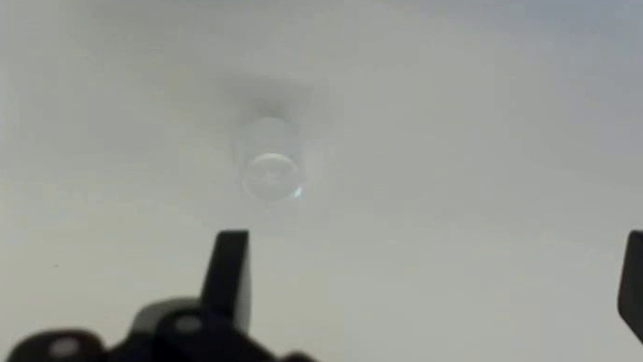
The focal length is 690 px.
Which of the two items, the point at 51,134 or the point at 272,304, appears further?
the point at 272,304

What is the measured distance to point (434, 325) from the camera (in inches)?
11.06

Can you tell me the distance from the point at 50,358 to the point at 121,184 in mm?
146

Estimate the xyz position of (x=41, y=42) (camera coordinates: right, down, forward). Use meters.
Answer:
(-0.092, -0.046, 0.225)

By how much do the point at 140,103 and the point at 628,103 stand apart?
178 mm

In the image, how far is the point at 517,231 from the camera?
27.2 centimetres

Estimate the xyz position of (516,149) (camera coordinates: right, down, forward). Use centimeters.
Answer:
(7.3, -1.2, 26.0)

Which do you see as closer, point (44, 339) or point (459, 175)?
point (44, 339)

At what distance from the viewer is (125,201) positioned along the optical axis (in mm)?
247

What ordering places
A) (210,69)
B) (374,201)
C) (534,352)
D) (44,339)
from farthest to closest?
(534,352) > (374,201) > (210,69) > (44,339)

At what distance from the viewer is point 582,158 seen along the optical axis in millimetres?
265

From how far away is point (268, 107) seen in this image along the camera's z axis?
24.2 cm

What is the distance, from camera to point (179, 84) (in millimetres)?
235

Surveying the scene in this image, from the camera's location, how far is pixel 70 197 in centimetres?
24.4

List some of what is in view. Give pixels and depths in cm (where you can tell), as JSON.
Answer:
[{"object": "clear cap", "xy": [270, 159]}, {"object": "white table", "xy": [449, 121], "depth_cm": 25.3}]

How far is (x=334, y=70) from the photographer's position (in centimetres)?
24.1

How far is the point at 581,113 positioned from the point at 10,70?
202mm

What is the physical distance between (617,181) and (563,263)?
0.126 ft
